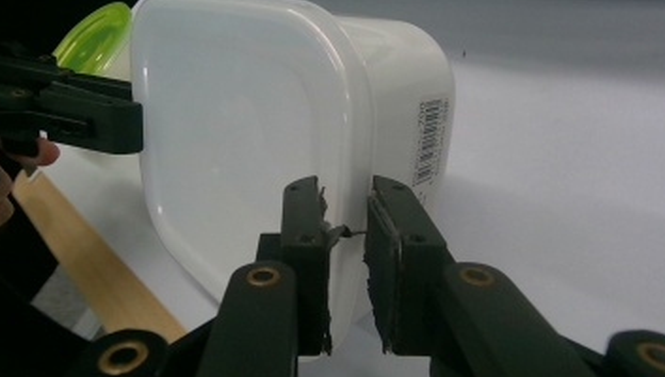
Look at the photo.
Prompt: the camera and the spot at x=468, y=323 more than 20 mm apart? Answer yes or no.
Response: yes

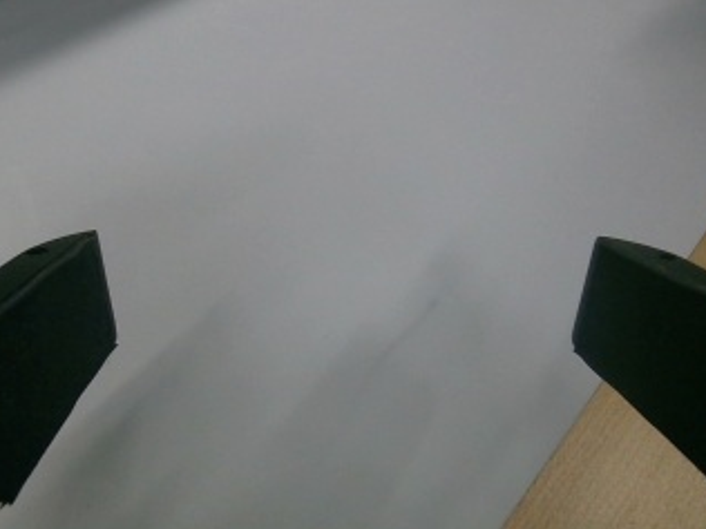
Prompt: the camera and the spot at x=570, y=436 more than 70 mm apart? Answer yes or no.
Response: yes

